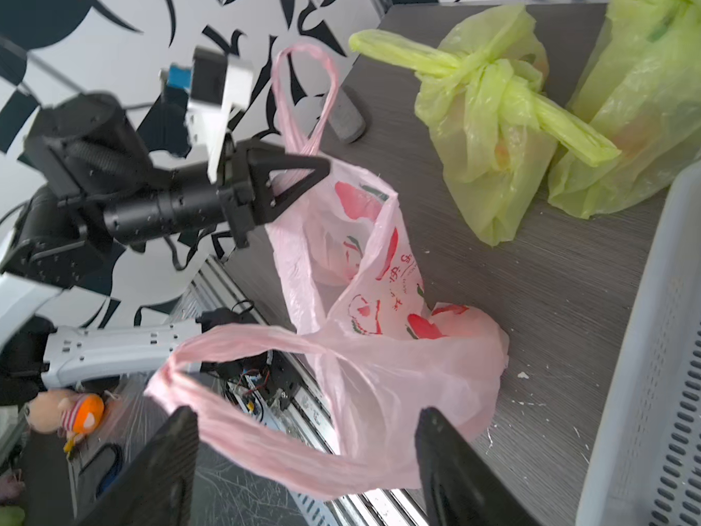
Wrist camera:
Q1. distance from fingertips to the green plastic bag at x=485, y=110 (centimeters)?
A1. 36.7

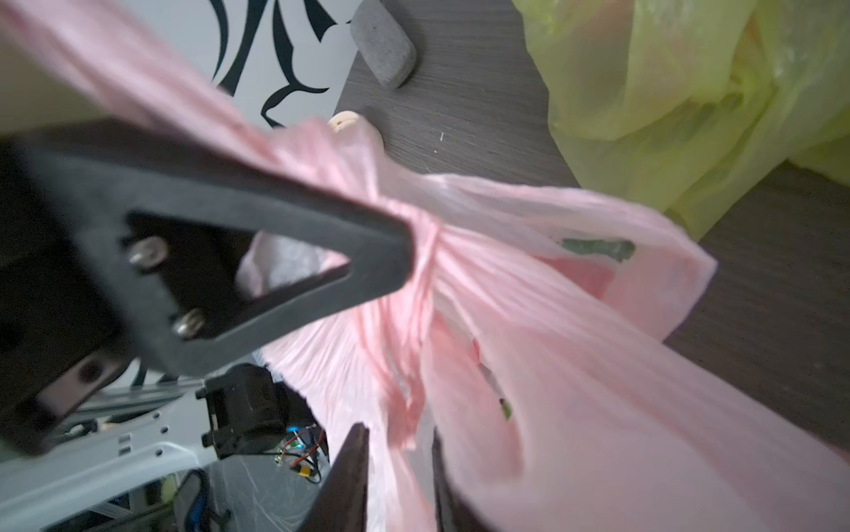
Q2. distance from fingertips to the green plastic bag at x=695, y=91 (centimeters)?
A2. 18.1

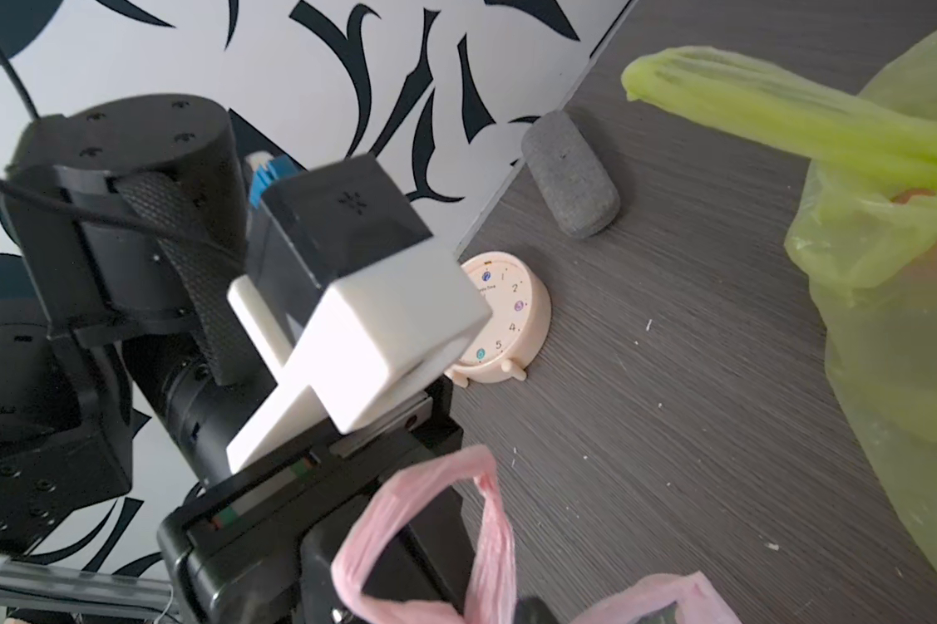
Q3. distance from fingertips to the small clock (centimeters)?
A3. 44.4

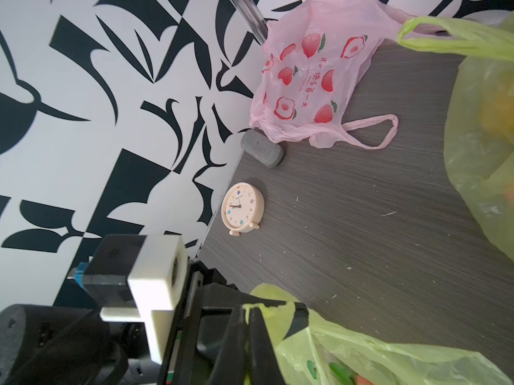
Q4. distance from fingertips to the bag at x=497, y=155 (centimeters)?
A4. 37.3

